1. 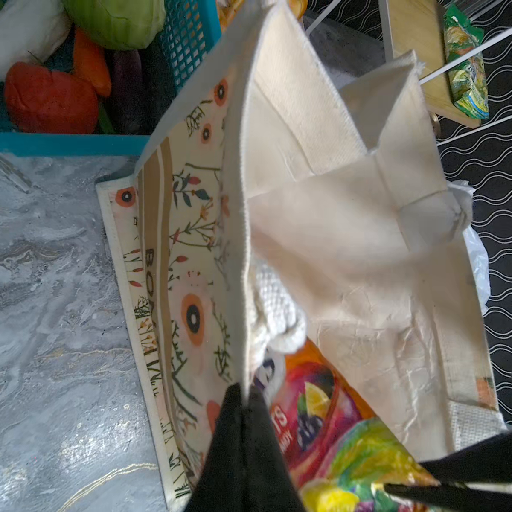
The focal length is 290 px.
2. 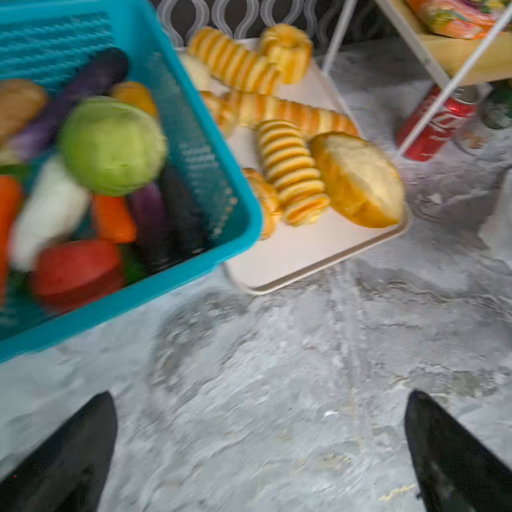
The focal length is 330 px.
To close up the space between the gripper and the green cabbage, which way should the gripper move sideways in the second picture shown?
Left.
